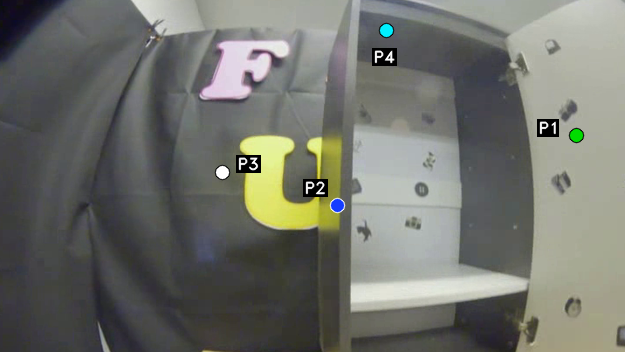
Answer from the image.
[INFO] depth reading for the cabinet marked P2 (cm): 37.0
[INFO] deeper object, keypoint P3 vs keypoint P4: keypoint P3
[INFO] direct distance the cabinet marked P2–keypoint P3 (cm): 58.8
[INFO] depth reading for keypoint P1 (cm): 30.8
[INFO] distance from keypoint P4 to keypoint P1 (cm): 45.8
